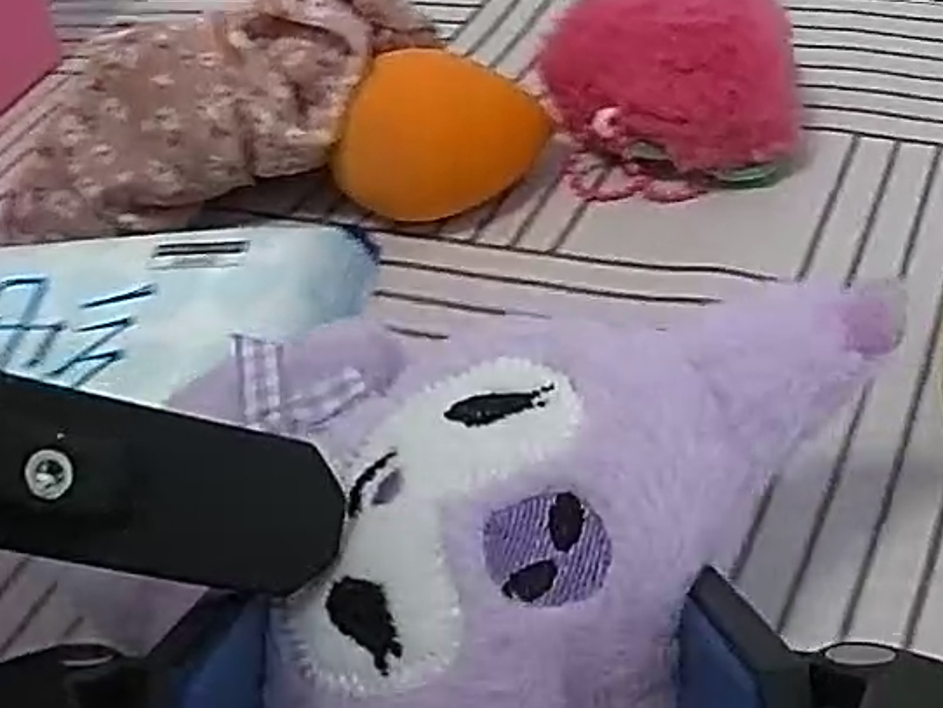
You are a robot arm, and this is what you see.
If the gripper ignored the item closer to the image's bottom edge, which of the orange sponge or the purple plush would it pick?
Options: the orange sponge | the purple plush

the orange sponge

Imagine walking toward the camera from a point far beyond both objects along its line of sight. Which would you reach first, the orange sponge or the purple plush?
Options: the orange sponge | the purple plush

the orange sponge

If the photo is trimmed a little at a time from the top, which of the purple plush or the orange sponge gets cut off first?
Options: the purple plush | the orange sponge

the orange sponge

